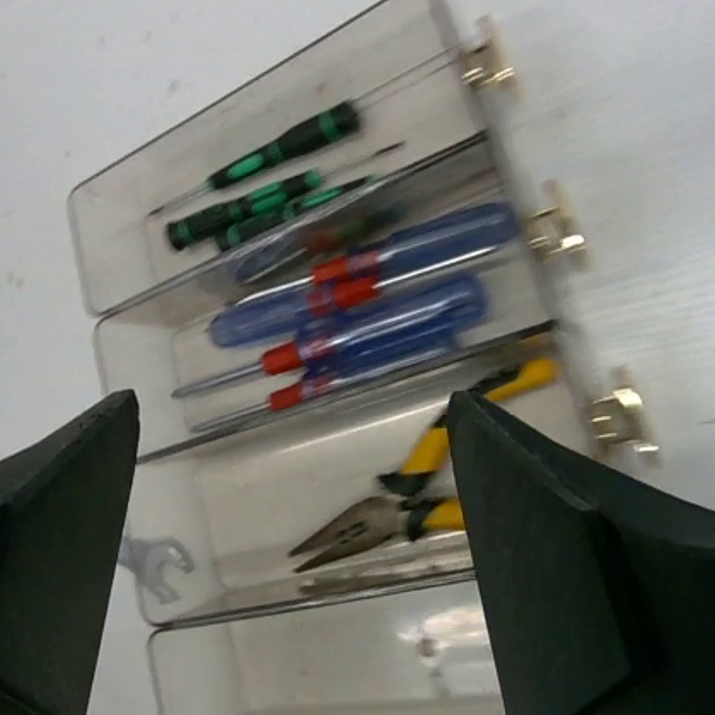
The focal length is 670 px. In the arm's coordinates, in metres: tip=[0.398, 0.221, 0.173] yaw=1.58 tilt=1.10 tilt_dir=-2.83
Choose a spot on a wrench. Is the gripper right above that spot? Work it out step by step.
Wrench: at (145, 557)
Going straight down, the gripper lands at: (502, 421)
Error right in the image ≈ -0.212 m
Error up in the image ≈ -0.076 m
Image right, in the arm's axes = (cos(yaw), sin(yaw)) = (cos(1.58), sin(1.58)) = (-0.009, 1.000)
Image up, in the arm's axes = (-sin(yaw), cos(yaw)) = (-1.000, -0.009)
Move = error right × image right + error up × image up = -0.212 × (-0.009, 1.000) + (-0.076) × (-1.000, -0.009) = (0.078, -0.211) m
New position = tip + move = (0.398, 0.221) + (0.078, -0.211) = (0.476, 0.010) m
Length of the move = √(0.078² + (-0.211)²) = 0.225 m
Lined up (within 0.02 m)? 0.225 ≥ 0.02, so no
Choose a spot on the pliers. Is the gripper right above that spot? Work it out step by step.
Pliers: at (391, 514)
Going straight down, the gripper lands at: (502, 421)
Error right in the image ≈ -0.052 m
Error up in the image ≈ -0.043 m
Image right, in the arm's axes = (cos(yaw), sin(yaw)) = (cos(1.58), sin(1.58)) = (-0.009, 1.000)
Image up, in the arm's axes = (-sin(yaw), cos(yaw)) = (-1.000, -0.009)
Move = error right × image right + error up × image up = -0.052 × (-0.009, 1.000) + (-0.043) × (-1.000, -0.009) = (0.043, -0.052) m
New position = tip + move = (0.398, 0.221) + (0.043, -0.052) = (0.441, 0.169) m
Length of the move = √(0.043² + (-0.052)²) = 0.067 m
Lined up (within 0.02 m)? 0.067 ≥ 0.02, so no
